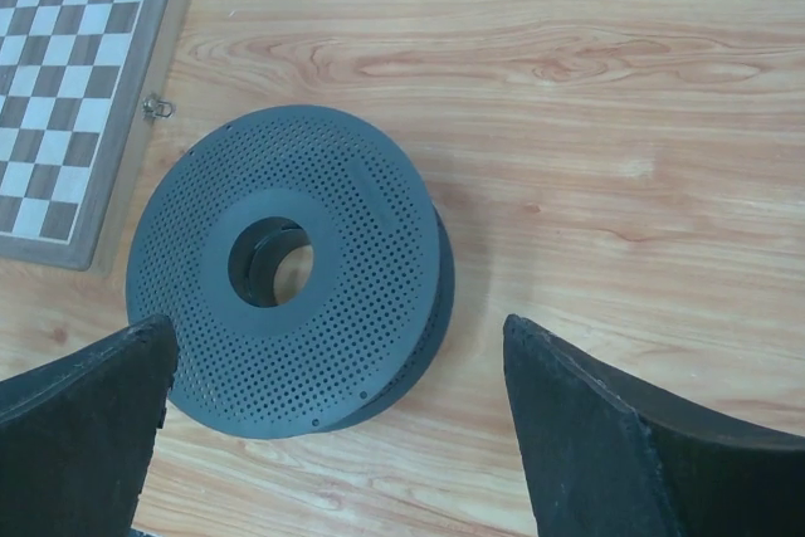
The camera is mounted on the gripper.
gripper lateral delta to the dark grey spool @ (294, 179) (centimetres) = 3.0 to the left
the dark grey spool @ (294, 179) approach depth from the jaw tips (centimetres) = 16.3
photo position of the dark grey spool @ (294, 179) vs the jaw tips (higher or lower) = higher
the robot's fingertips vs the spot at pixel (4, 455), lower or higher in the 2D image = higher
